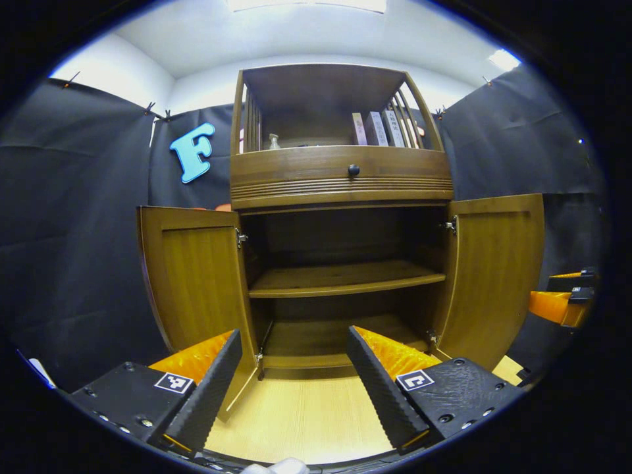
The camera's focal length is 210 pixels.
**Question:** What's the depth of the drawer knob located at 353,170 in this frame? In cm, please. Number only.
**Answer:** 38.1

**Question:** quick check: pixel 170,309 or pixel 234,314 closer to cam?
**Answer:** pixel 170,309

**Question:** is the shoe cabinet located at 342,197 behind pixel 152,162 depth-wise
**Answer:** no

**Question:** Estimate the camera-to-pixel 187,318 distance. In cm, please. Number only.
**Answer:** 24.1

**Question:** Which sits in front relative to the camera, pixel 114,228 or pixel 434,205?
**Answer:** pixel 434,205

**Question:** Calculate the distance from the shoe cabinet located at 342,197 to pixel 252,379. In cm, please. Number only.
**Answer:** 54.1

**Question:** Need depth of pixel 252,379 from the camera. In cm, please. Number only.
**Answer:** 40.8

